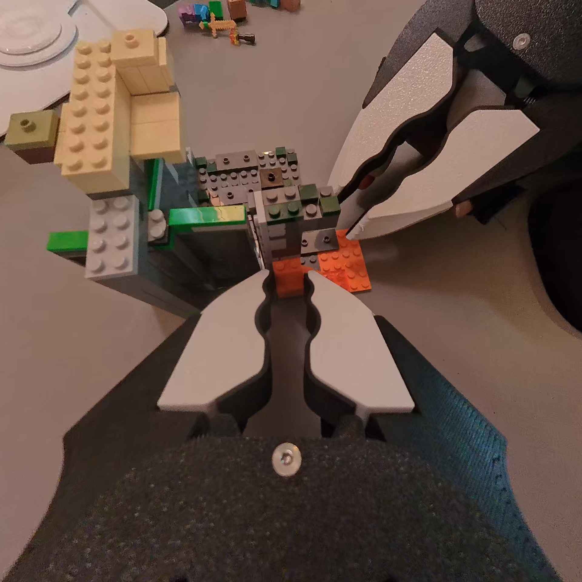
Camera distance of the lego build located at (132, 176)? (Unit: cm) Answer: 9.6cm.
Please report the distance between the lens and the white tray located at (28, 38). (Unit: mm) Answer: 226mm.
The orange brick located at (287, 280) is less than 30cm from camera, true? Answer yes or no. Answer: Yes.
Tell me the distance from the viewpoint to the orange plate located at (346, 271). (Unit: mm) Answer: 173mm.
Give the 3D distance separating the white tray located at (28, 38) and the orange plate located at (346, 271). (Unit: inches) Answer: 14.3in.
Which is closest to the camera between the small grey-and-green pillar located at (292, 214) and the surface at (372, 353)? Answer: The surface at (372, 353).
